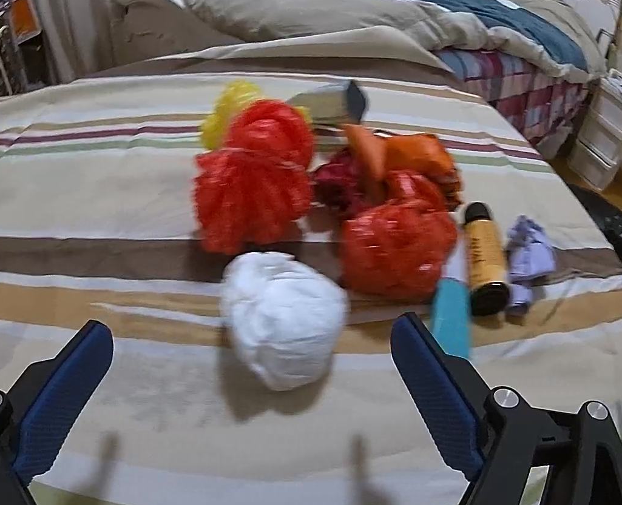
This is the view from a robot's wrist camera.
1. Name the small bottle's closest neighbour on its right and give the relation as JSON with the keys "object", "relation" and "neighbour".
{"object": "small bottle", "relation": "next to", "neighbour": "crumpled purple item"}
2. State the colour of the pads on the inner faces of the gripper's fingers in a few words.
Dark blue
3. Depth reading at the spot at column 3, row 238?
6.8 inches
4. Can you measure the spot at column 400, row 346 to the spot at column 323, row 245?
3.8 inches
5. Give me the range from the camera to the white wad at column 282, row 320.
5.2 inches
6. Quick one: depth of the spot at column 105, row 470?
4.3 inches
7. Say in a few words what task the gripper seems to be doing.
Reaching to pick up an item
